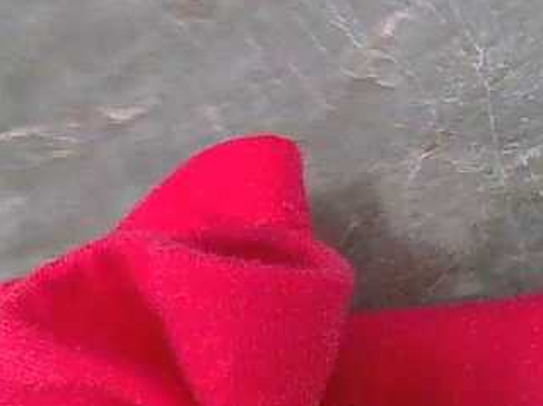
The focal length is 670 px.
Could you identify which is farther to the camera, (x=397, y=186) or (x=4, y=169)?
(x=4, y=169)

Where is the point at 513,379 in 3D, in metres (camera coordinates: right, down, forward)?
(0.038, 0.028, 0.108)

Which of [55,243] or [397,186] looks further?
[55,243]

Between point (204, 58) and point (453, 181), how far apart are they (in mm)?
59

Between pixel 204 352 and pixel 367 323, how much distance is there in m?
0.058

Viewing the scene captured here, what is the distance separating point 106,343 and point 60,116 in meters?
0.093

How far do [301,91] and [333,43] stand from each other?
0.011m

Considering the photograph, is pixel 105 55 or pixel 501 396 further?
pixel 105 55

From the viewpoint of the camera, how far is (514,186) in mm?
119

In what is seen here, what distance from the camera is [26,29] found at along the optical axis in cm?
16.1

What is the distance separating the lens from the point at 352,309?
12.8 centimetres

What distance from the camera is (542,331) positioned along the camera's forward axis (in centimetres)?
10.9

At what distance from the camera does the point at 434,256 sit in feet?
0.404

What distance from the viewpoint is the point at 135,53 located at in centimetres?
14.9

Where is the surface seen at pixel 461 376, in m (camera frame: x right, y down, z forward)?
(0.031, 0.028, 0.111)

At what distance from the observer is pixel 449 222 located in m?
0.123

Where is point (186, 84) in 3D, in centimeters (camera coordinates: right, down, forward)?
(-1.8, -2.6, 14.4)

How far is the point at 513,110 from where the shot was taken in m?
0.120

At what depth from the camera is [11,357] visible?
79mm
